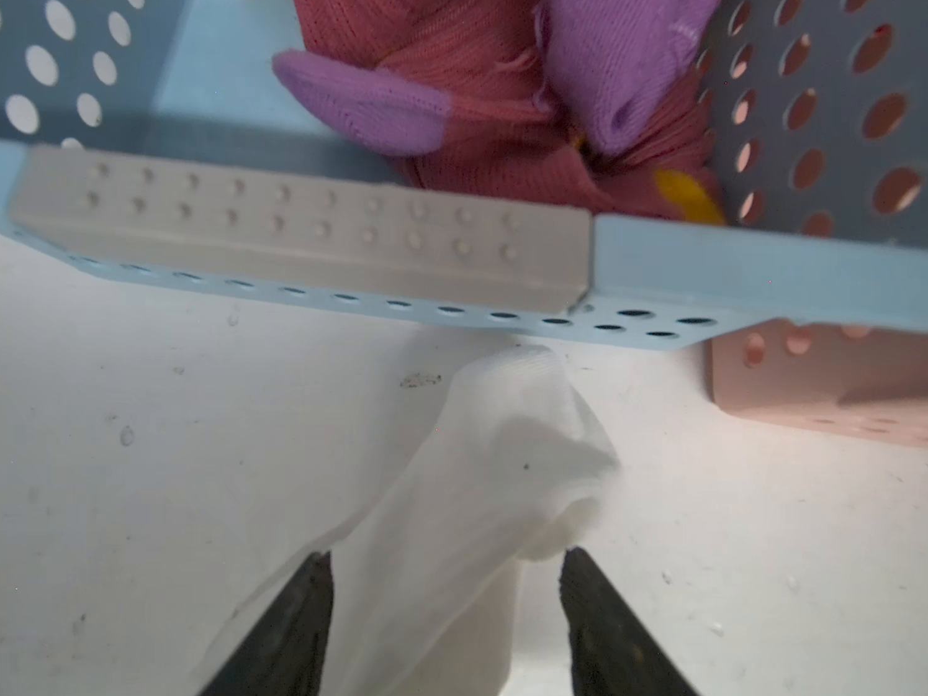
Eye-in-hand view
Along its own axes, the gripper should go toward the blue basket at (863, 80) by 8.2 centimeters right and 9.2 centimeters up.
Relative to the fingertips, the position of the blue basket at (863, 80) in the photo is higher.
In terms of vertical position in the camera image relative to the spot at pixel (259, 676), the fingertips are further up.
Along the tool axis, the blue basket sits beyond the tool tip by 3.1 centimeters.
